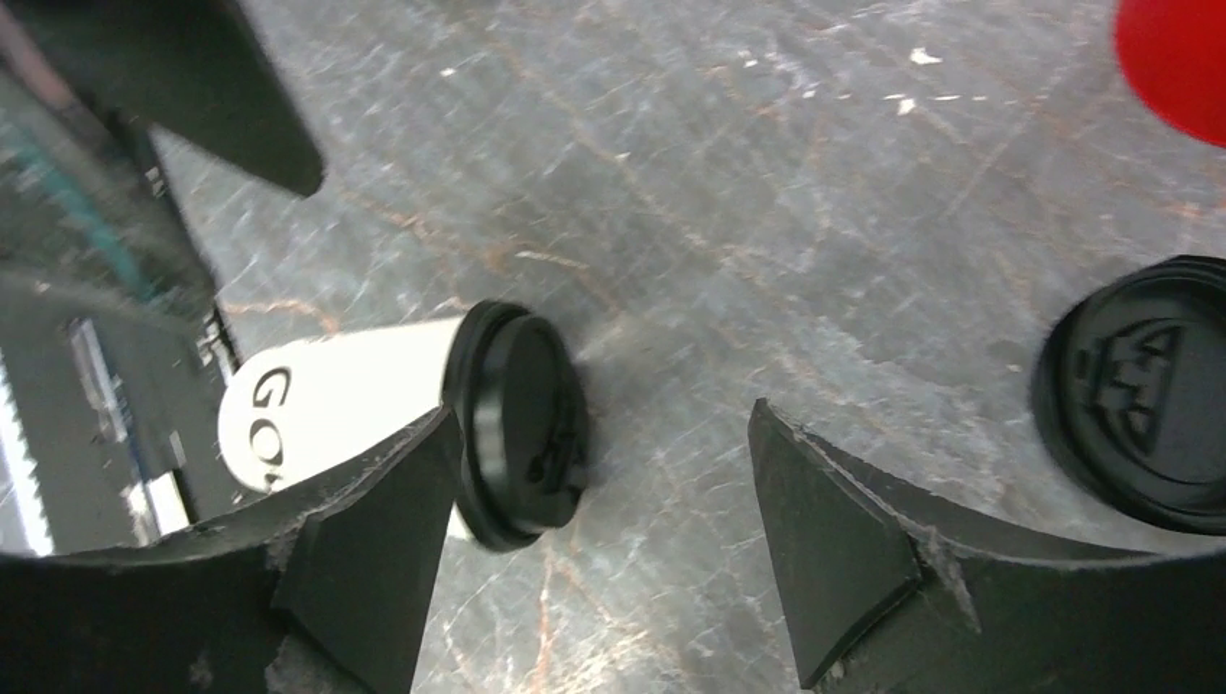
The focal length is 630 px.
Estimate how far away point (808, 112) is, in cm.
28.3
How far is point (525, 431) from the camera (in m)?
0.210
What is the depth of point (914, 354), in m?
0.256
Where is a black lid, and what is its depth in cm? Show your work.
Pixel: (1129, 376)
Opposite edges: (1128, 276), (1128, 512)
Size in the image = 512 - 276 = 236 px
Real size ≈ 8.2 cm
Distance from the camera = focal length × real size / size in the image = 630 × 8.2 / 236 = 21.9 cm
